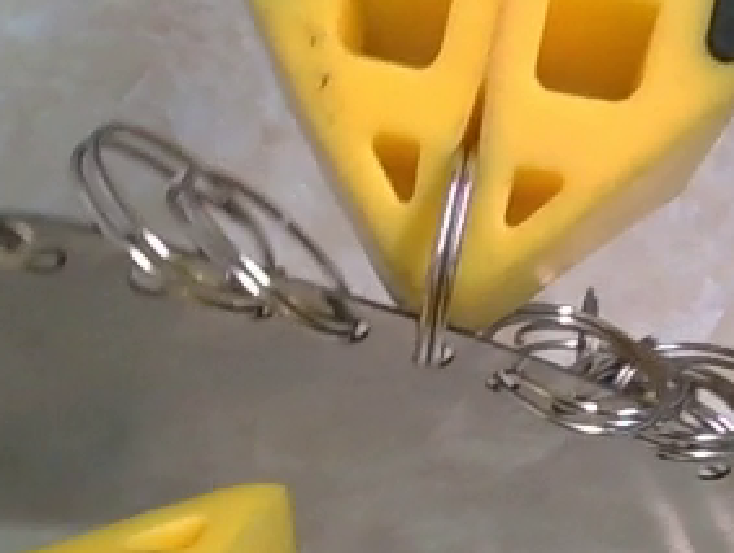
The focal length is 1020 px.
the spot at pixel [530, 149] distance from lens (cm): 9.4
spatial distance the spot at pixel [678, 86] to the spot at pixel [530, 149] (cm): 1.5
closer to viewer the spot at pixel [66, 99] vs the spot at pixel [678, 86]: spot at pixel [678, 86]
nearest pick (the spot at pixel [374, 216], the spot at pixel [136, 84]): spot at pixel [374, 216]
